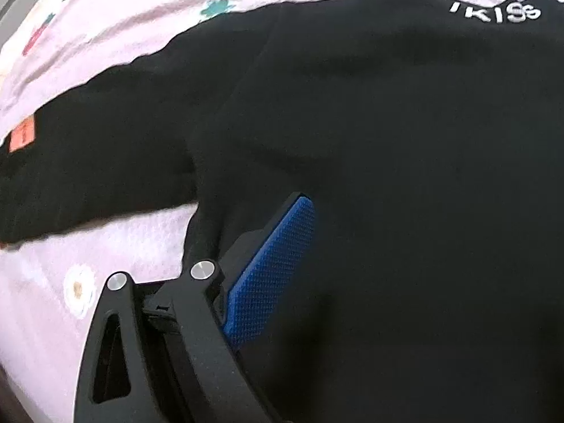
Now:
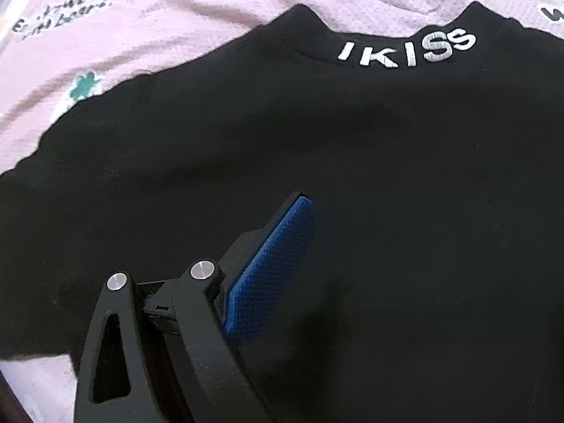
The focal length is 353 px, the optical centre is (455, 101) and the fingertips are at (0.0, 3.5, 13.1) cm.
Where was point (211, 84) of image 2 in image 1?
[350, 14]
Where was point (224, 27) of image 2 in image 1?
out of view
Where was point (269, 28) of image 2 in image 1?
out of view
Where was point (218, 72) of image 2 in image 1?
[358, 7]
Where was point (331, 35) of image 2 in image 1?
out of view
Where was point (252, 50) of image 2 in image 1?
out of view
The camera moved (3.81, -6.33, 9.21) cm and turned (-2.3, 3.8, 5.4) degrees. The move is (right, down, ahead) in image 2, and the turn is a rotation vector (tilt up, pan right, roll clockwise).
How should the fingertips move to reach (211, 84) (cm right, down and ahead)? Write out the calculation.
In image 1: (350, 14)
Lens distortion: too large to triangulate
Estimated depth ≈ 17.0 cm
Right of the camera ≈ -14.3 cm
Down from the camera ≈ -1.0 cm
From the fingertips = (right, down, depth) − fingertips = (-14.3, -1.0, 17.0) − (0.0, 3.5, 13.1) = (-14.3, -4.5, 3.9) cm
Between the fingers? no
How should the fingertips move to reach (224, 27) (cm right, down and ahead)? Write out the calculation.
In image 1: out of view, so can't triangulate
Estimated depth ≈ 20.9 cm
Right of the camera ≈ -16.6 cm
Down from the camera ≈ -5.3 cm
From the fingertips = (right, down, depth) − fingertips = (-16.6, -5.3, 20.9) − (0.0, 3.5, 13.1) = (-16.6, -8.8, 7.8) cm
Between the fingers? no
